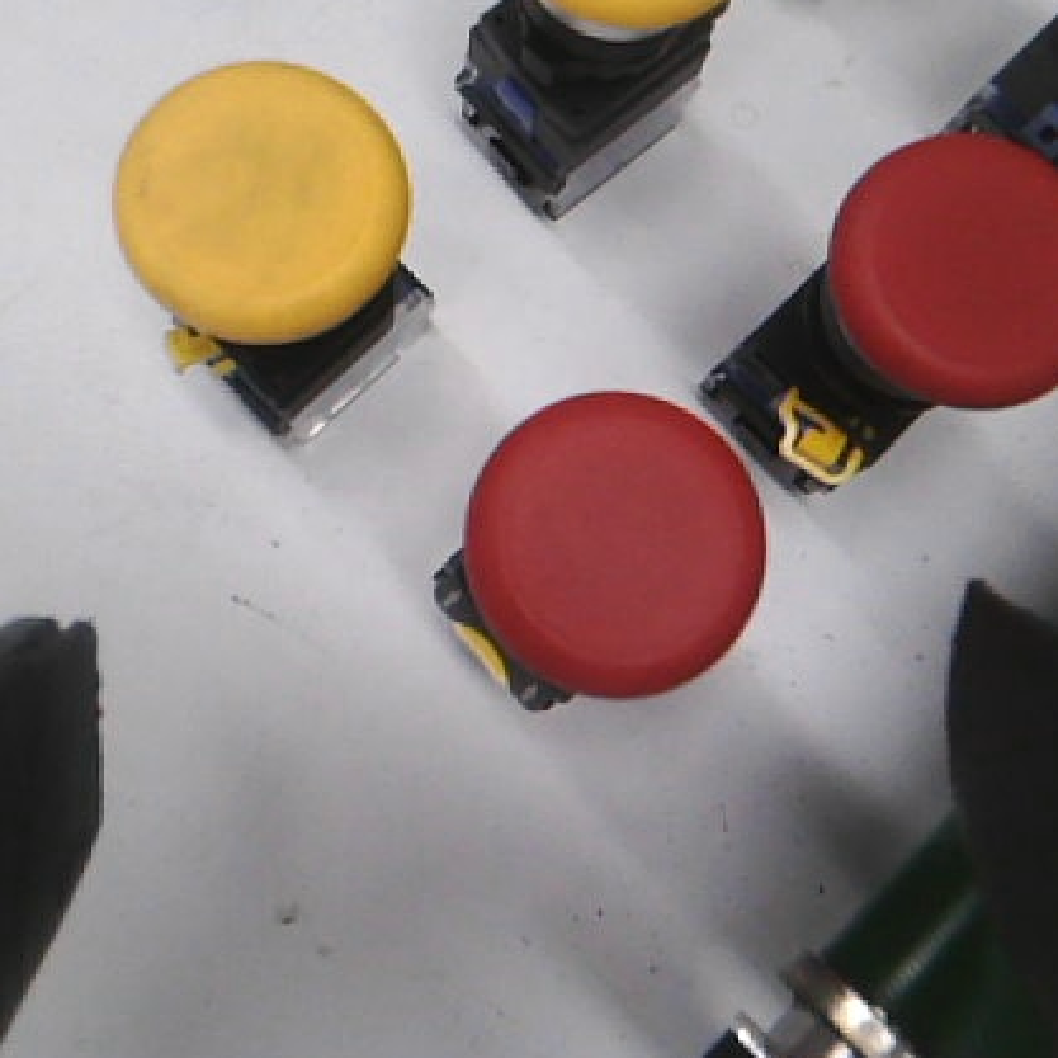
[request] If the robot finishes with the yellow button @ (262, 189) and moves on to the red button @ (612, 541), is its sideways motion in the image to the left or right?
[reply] right
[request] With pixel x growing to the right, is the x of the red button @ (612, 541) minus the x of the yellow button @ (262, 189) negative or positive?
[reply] positive
